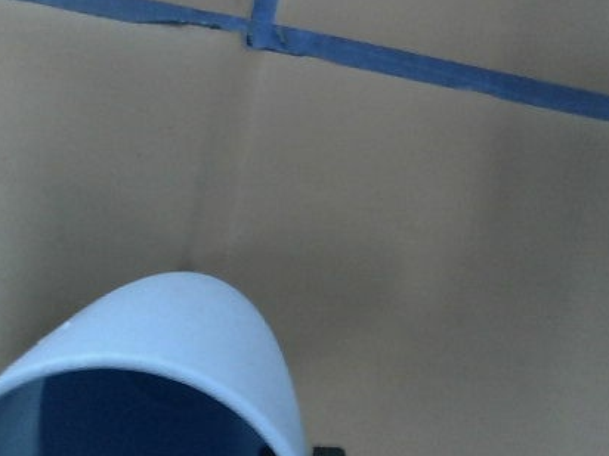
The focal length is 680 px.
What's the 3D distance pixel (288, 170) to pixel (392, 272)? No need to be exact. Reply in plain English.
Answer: That's roughly 5 cm.
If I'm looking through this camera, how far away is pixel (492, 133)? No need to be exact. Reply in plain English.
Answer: It's roughly 26 cm from the lens.
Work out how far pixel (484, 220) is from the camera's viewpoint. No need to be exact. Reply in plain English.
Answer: Roughly 26 cm from the viewpoint.
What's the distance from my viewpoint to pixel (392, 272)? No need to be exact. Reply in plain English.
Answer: Close to 26 cm.
